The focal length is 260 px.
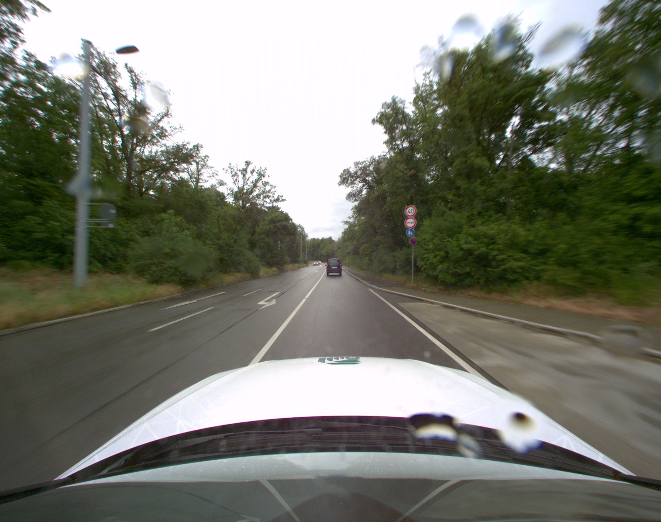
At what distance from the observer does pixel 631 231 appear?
832cm

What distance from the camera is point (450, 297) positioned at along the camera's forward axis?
9.65 metres

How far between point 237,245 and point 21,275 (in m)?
10.4

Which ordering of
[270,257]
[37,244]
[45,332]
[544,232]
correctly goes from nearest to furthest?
[45,332]
[544,232]
[37,244]
[270,257]

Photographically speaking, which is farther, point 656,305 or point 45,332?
point 45,332

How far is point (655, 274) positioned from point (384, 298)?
25.7 ft

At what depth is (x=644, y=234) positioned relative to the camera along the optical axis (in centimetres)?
743

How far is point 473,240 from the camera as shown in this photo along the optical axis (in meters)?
9.93

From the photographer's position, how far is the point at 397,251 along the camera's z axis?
1931cm

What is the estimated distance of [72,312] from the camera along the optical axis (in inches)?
292

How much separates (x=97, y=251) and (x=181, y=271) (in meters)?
8.95

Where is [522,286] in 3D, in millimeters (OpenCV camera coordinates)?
(6879, 884, 9076)

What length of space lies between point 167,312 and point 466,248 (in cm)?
1083

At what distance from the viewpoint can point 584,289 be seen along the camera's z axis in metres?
7.86

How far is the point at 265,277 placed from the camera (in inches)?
1043

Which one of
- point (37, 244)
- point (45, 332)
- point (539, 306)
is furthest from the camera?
point (37, 244)

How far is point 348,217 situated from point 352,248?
5.72 metres

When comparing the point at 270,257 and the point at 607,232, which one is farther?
the point at 270,257

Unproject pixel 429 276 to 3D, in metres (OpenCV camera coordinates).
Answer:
(4.76, 0.73, 12.24)

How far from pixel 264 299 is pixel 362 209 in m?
16.9

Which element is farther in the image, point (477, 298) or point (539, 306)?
point (477, 298)

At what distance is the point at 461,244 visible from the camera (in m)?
10.6

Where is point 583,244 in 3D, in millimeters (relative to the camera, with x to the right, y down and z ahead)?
(7853, -520, 7811)
